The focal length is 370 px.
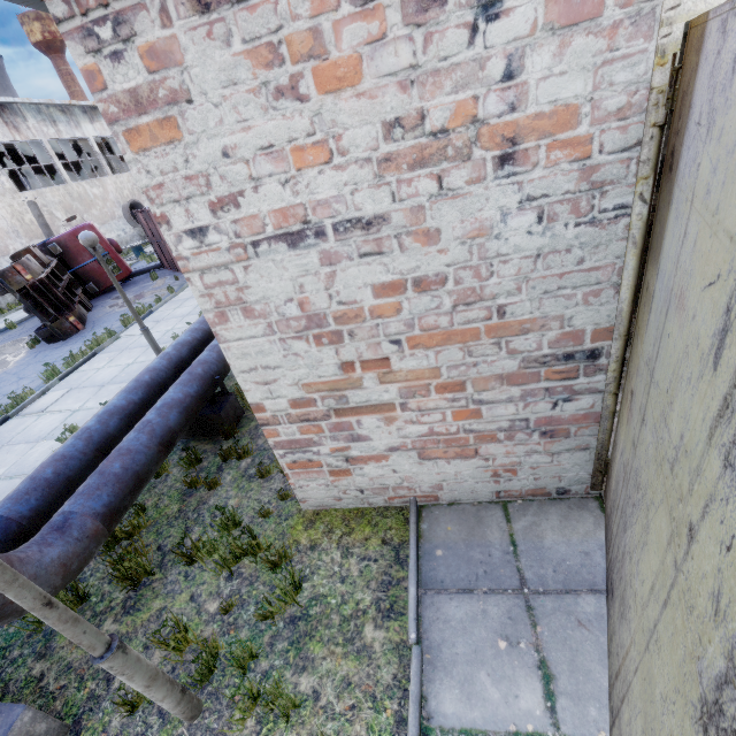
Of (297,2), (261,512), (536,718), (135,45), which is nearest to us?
(297,2)

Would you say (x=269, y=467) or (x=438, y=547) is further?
(x=269, y=467)

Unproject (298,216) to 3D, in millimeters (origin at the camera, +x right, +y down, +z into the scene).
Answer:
(-518, -1125, 2738)

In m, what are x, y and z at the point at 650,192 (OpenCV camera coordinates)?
(1.84, -1.15, 2.40)

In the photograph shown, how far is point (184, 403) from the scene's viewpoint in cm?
546

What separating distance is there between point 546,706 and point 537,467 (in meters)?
1.94

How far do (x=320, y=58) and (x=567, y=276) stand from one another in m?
2.21

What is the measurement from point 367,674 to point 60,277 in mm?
18075

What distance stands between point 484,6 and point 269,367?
2963 millimetres

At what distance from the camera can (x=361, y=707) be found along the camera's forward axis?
3018 millimetres

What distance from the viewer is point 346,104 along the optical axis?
2322 mm

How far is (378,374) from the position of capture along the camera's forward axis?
11.4ft

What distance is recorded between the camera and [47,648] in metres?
4.03

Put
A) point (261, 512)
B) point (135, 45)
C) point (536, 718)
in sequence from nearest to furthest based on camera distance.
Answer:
point (135, 45), point (536, 718), point (261, 512)

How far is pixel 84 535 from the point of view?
3783 millimetres

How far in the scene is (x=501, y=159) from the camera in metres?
2.40

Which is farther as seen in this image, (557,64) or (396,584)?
(396,584)

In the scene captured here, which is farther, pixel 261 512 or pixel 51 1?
pixel 261 512

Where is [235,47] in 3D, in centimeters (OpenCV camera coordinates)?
(-80, -194, 222)

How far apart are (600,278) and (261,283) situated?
2.65m

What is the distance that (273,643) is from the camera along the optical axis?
356 cm

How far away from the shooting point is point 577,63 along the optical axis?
210cm

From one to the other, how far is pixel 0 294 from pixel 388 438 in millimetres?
15378
